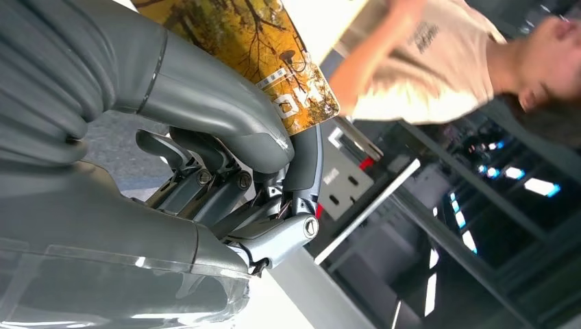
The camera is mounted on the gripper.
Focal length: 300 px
Give the depth of the spot at pixel column 326, row 229 relative to the camera.
A) 24.7 inches
B) 42.5 inches
Answer: B)
What's the camera's distance to the spot at pixel column 338, row 214?
A) 87.6 inches
B) 20.4 inches
C) 42.2 inches
Answer: C)
Need depth of the spot at pixel column 336, row 169 from the camera.
A) 204.9 inches
B) 20.3 inches
C) 94.8 inches
D) 43.9 inches
Answer: D)
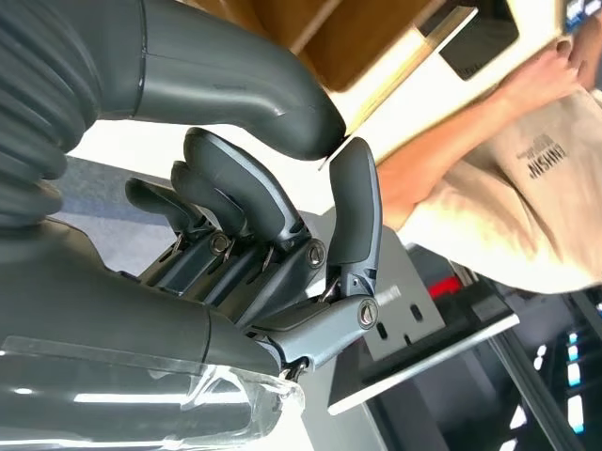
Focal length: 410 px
Give the depth of the spot at pixel column 448, row 59 relative to the camera.
A) 36.1 inches
B) 17.0 inches
Answer: B)
What's the camera's distance to the spot at pixel column 462, row 59?
A) 45.0 inches
B) 17.2 inches
C) 27.8 inches
D) 10.7 inches
Answer: B)
Need depth of the spot at pixel column 448, row 110 from the camera.
A) 3.9 inches
B) 11.9 inches
C) 6.8 inches
D) 20.7 inches
Answer: D)
